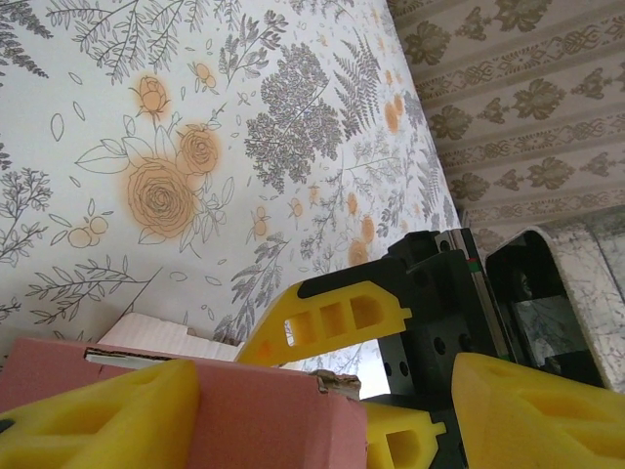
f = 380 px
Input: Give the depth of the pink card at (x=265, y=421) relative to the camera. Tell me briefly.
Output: 88 mm, roughly.
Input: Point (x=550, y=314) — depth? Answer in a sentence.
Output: I'd estimate 94 mm.
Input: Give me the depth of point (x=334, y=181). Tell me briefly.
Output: Roughly 360 mm.
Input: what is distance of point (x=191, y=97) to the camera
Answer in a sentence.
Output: The depth is 231 mm.
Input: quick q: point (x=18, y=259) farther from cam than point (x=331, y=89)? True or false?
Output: False
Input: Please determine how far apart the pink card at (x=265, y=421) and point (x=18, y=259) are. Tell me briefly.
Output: About 128 mm.
